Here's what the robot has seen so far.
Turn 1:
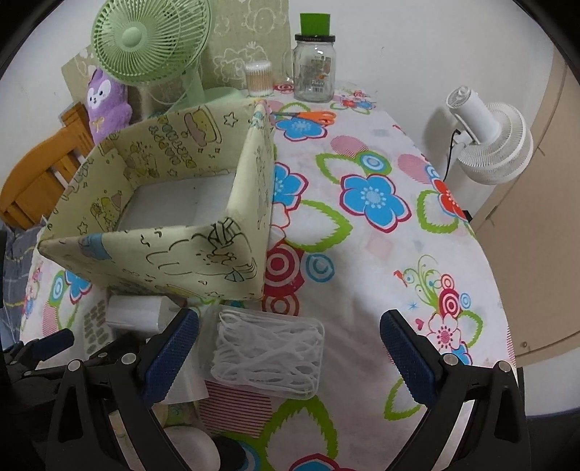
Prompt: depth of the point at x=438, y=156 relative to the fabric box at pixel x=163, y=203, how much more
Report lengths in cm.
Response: 42.8

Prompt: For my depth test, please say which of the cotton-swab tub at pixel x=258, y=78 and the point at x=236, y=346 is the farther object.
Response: cotton-swab tub at pixel x=258, y=78

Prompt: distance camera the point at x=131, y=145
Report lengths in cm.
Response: 19.1

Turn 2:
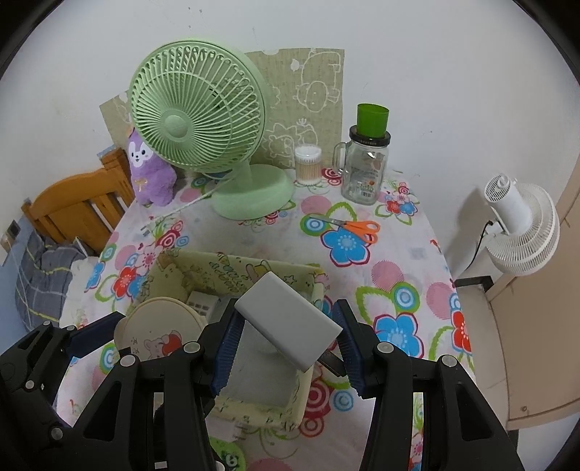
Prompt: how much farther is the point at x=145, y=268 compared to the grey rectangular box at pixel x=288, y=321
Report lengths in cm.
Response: 26.2

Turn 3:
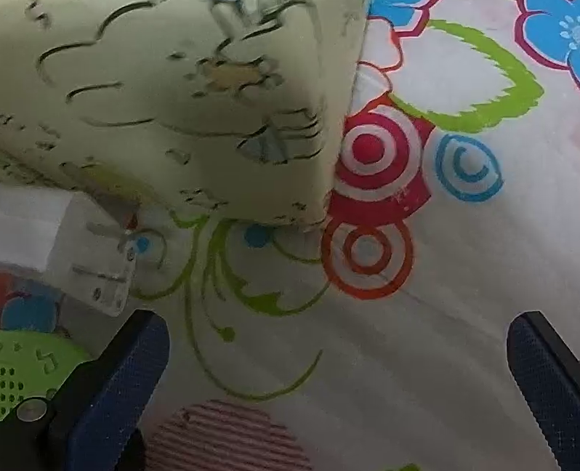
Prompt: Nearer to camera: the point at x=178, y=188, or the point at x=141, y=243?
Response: point at x=178, y=188

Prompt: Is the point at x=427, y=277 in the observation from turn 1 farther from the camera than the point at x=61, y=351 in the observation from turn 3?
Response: yes

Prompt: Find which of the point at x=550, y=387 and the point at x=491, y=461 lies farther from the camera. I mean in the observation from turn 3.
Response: point at x=491, y=461

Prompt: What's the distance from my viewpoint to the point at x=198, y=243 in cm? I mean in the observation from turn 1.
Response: 9.7

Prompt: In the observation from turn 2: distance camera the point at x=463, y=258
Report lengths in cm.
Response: 55.8

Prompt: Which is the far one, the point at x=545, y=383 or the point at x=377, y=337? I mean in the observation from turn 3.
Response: point at x=377, y=337

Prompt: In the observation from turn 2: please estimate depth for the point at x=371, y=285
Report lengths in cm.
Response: 30.6

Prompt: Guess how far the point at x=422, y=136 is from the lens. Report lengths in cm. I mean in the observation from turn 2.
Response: 42.0

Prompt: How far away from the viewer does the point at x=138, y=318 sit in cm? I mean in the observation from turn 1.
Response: 12.6

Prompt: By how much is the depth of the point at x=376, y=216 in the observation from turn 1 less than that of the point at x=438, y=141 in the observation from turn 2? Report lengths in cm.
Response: 20.3

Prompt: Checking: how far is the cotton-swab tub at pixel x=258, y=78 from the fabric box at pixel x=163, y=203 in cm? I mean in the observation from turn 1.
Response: 33.1

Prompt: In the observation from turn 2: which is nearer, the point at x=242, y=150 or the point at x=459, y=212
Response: point at x=242, y=150

